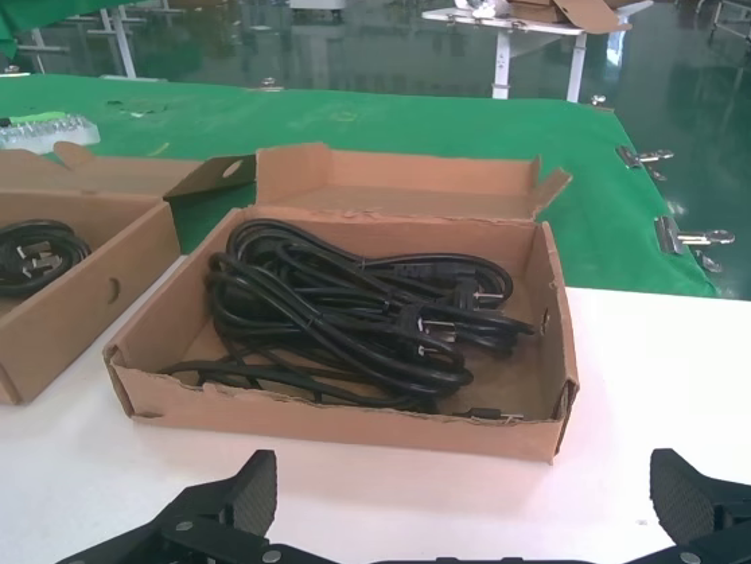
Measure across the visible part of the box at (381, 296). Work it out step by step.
Real size ≈ 24.1 cm
Opposite edges: (170, 277), (568, 313)
Size in the image = √((568 − 170)² + (313 − 277)²) = 400 px
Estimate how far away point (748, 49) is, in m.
4.365
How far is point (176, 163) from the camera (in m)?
0.624
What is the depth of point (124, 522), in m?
0.249
